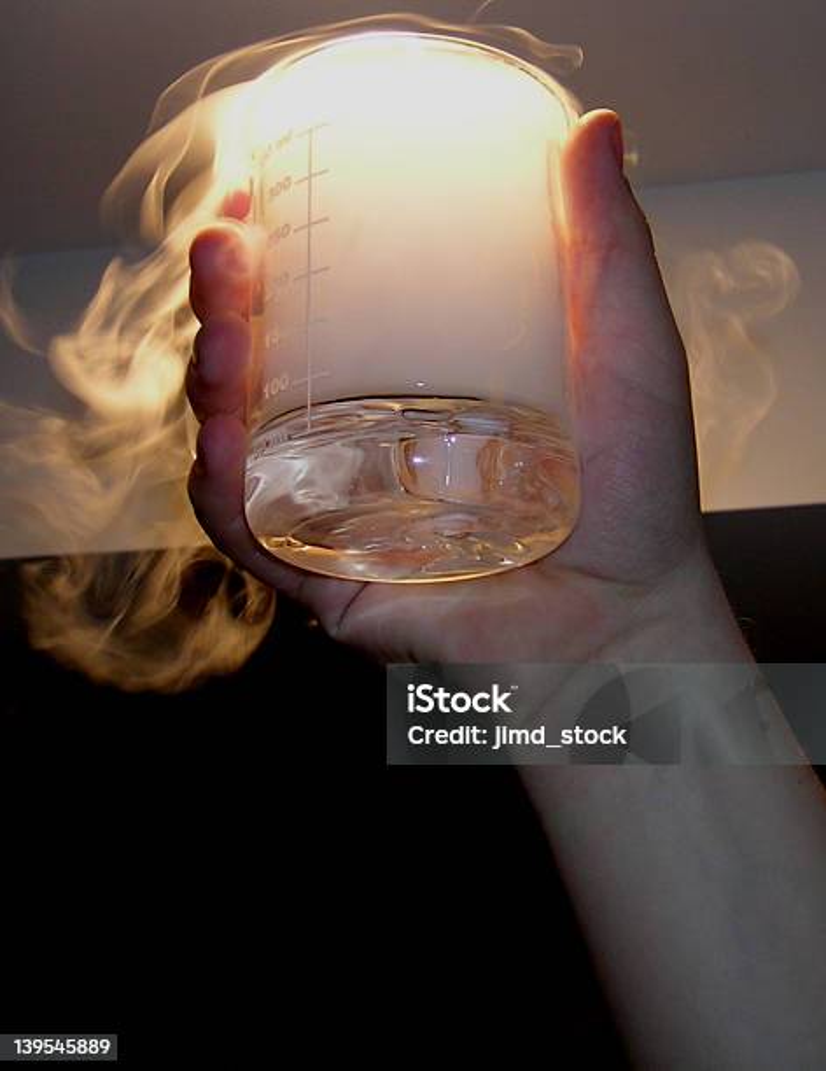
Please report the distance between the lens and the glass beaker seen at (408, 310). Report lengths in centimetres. 38.9 centimeters
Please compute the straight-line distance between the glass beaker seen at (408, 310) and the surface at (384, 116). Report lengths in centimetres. 4.8 centimeters
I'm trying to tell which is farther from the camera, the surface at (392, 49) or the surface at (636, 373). The surface at (636, 373)
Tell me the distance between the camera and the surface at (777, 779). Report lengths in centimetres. 47.0 centimeters
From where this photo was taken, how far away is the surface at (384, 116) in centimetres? 40.1 centimeters
